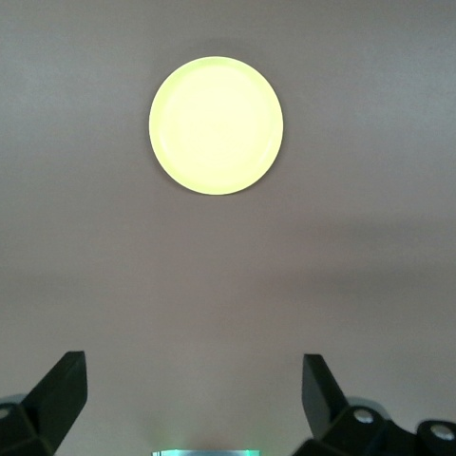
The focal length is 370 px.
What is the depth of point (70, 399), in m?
0.135
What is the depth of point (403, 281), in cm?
57.6
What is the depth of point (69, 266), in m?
0.562
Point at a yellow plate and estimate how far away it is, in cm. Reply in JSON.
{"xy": [215, 119], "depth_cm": 51.2}
